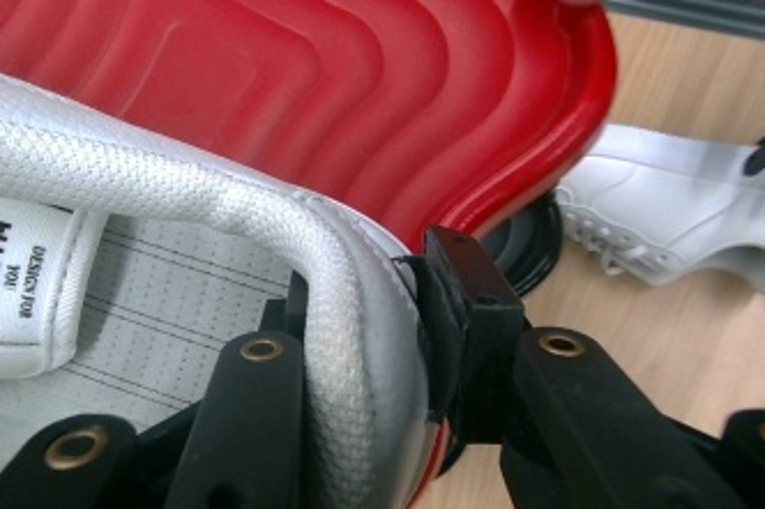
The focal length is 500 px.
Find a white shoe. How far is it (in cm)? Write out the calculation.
Position in the image: (664, 210)
Edges: (680, 274), (701, 140)
Size in the image = sqrt((701 - 680)^2 + (274 - 140)^2) = 136 px
Physical size: about 10.8 cm
Distance from the camera = focal length * physical size / size in the image = 500 * 10.8 / 136 = 39.7 cm
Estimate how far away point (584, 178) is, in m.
0.412
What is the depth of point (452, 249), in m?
0.099
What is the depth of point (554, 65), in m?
0.213
